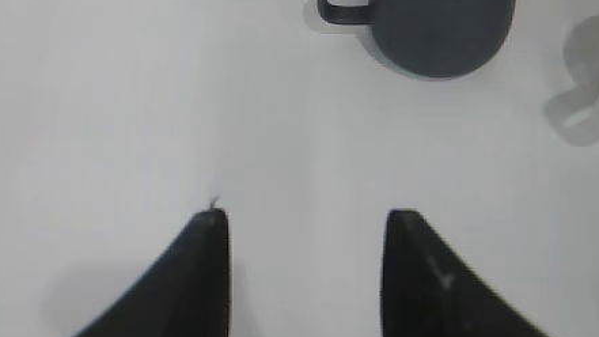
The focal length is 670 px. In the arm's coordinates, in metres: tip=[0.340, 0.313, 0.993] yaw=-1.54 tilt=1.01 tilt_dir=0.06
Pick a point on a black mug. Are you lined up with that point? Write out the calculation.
Black mug: pixel (438, 14)
Going straight down, the gripper lands: below the picture
Gap right in the picture ~ 0.070 m
Gap up in the picture ~ 0.210 m
Picture right, in the arm's axes = (cos(yaw), sin(yaw)) = (cos(-1.54), sin(-1.54)) = (0.031, -1.000)
Picture up, in the arm's axes = (-sin(yaw), cos(yaw)) = (1.000, 0.031)
Move = gap right * picture right + gap up * picture up = 0.070 * (0.031, -1.000) + 0.210 * (1.000, 0.031) = (0.212, -0.063) m
Goal = tip + move = (0.340, 0.313) + (0.212, -0.063) = (0.552, 0.250) m
Length of the move = sqrt(0.212**2 + (-0.063)**2) = 0.221 m
Lined up (within 0.02 m)? 0.221 >= 0.02, so no
